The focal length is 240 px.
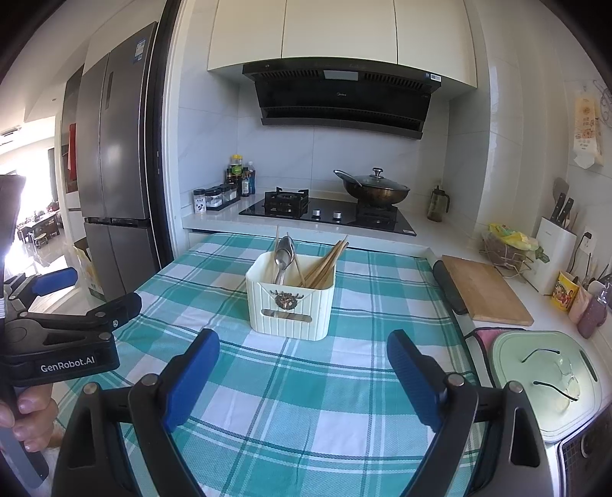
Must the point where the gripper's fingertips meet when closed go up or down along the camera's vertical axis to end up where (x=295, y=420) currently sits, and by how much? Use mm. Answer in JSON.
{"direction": "down", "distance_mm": 195}

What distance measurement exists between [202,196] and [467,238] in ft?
3.850

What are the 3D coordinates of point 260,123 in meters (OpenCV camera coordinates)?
(-0.251, -0.842, 1.209)

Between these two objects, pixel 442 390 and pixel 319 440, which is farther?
pixel 319 440

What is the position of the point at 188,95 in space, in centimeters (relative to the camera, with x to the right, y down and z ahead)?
(-49.3, -73.6, 73.6)

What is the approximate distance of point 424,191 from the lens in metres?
1.186

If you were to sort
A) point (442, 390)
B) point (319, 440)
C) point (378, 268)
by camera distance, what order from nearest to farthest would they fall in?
point (442, 390)
point (319, 440)
point (378, 268)

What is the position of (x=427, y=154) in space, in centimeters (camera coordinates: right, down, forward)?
(71.0, -62.4, 109.2)

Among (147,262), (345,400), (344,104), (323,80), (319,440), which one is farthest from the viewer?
(147,262)

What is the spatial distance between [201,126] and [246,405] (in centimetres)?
112.6

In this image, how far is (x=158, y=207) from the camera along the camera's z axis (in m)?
0.856

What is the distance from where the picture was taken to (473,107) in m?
0.659

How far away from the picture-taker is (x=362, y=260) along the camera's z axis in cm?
76.7

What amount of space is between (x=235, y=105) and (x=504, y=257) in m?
1.545

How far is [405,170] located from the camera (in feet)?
3.828

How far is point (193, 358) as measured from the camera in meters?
0.092

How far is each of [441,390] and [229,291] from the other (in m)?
0.567

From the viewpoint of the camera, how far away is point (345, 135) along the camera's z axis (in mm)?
1157

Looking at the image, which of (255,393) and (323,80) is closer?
(255,393)

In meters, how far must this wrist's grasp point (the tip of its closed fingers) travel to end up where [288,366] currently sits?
0.299

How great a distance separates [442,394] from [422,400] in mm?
11

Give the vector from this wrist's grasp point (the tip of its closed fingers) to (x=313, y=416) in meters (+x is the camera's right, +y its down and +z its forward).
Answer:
(0.015, 0.193, 0.172)

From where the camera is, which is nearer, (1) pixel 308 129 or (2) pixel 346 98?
(2) pixel 346 98

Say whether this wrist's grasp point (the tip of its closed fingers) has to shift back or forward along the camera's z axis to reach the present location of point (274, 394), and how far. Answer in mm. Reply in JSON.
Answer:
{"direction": "forward", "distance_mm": 205}

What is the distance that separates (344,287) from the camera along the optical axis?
24.47 inches

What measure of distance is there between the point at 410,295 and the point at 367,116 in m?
0.924

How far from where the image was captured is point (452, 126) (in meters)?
0.925
